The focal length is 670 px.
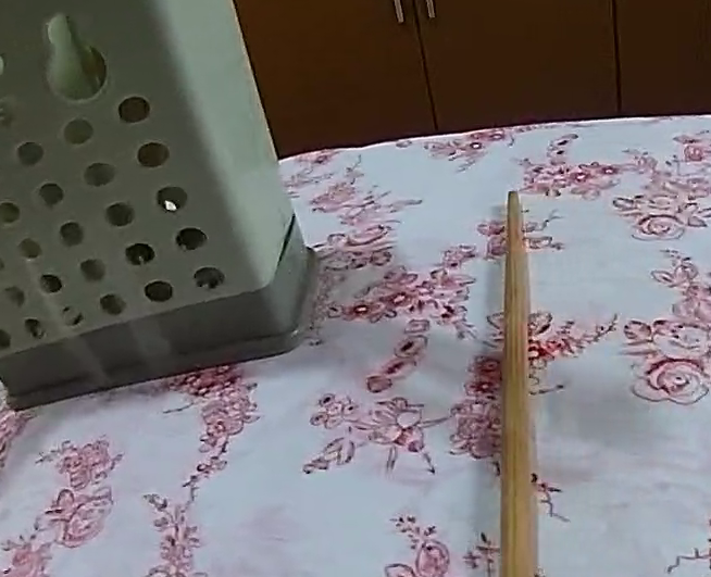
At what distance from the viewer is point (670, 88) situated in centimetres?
125.2

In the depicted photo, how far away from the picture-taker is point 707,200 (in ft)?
0.753

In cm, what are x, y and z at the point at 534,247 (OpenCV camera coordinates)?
(6.1, -1.5, 22.6)

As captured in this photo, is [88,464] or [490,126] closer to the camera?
[88,464]

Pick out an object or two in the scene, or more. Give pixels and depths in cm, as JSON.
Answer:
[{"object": "chopstick", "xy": [515, 423], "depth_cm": 15.5}, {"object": "utensil holder", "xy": [84, 184], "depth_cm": 18.2}]

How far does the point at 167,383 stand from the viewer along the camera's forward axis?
0.717 feet

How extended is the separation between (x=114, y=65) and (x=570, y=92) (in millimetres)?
1285

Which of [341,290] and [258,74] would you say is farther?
[258,74]

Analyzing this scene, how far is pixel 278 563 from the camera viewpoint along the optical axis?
5.77 inches

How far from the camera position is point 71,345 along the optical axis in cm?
22.0

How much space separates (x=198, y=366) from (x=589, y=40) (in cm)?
124.1

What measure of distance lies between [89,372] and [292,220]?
0.088 meters

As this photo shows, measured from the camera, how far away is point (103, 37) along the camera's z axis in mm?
154

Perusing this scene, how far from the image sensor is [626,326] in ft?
0.594

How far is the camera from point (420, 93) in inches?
52.77

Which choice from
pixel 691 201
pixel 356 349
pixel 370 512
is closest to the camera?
pixel 370 512

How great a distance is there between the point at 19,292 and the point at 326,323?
4.23 inches

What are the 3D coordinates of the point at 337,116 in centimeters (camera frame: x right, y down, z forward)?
(-5.0, -36.3, 138.6)
